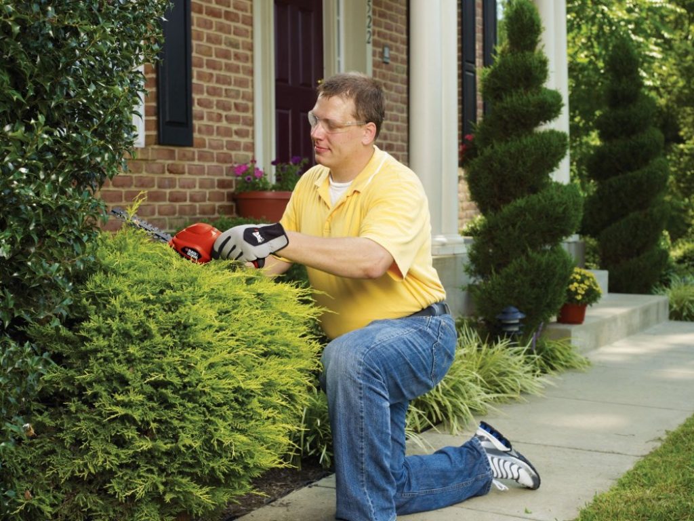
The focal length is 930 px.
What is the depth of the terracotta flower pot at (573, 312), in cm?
825.8
